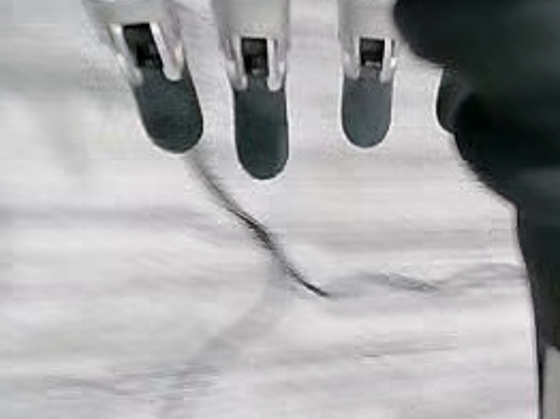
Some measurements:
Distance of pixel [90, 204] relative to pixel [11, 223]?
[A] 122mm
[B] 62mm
B

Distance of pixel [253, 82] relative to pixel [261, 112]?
13mm

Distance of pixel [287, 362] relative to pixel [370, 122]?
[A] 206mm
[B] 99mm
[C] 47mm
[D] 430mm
D

